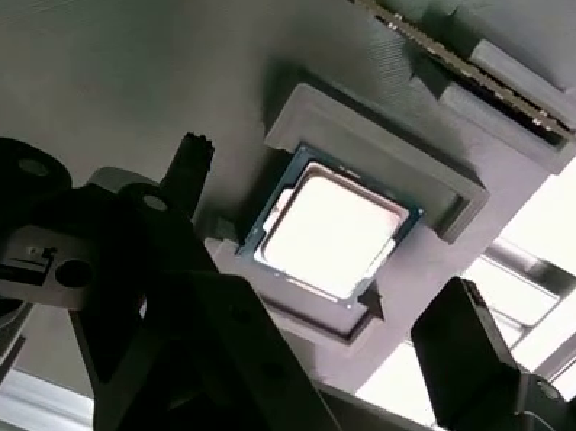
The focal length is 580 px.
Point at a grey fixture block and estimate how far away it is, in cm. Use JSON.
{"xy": [317, 118], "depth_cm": 13.8}
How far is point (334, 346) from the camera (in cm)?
17.4
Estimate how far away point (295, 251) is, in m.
0.155
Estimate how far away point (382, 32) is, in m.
0.137
